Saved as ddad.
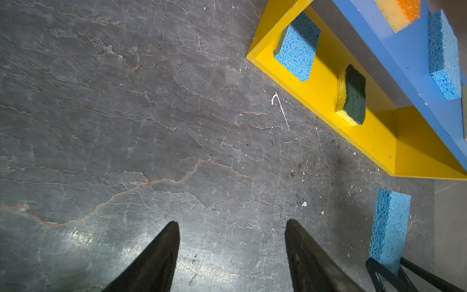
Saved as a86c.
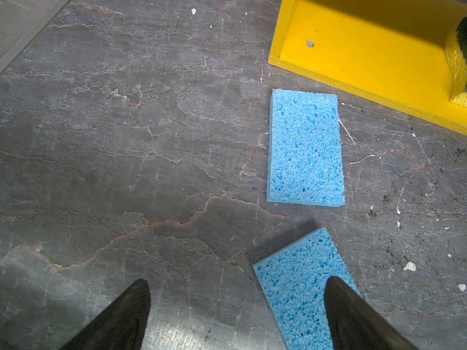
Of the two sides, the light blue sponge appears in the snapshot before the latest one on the right.
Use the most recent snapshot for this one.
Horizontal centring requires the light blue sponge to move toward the left.
